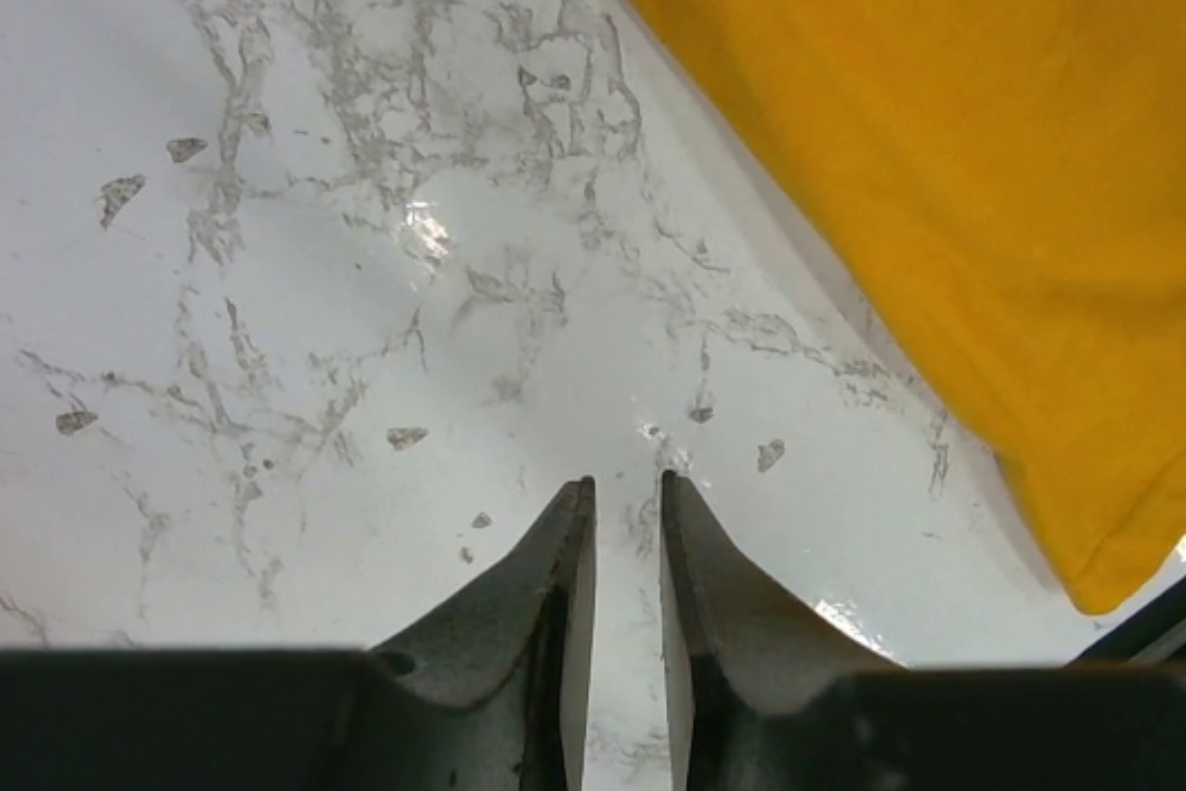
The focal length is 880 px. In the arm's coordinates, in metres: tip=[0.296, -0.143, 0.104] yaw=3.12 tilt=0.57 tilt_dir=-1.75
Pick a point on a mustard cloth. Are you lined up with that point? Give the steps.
Mustard cloth: pixel (1031, 72)
Where the gripper would land: (596, 345)
Error right in the image ~ 0.113 m
Error up in the image ~ 0.070 m
Image right, in the arm's axes = (cos(yaw), sin(yaw)) = (cos(3.12), sin(3.12)) = (-1.000, 0.022)
Image up, in the arm's axes = (-sin(yaw), cos(yaw)) = (-0.022, -1.000)
Move = error right * image right + error up * image up = 0.113 * (-1.000, 0.022) + 0.070 * (-0.022, -1.000) = (-0.115, -0.068) m
Goal = tip + move = (0.296, -0.143) + (-0.115, -0.068) = (0.181, -0.211) m
Distance to move = sqrt((-0.115)**2 + (-0.068)**2) = 0.134 m
Lined up (within 0.02 m)? 0.134 >= 0.02, so no
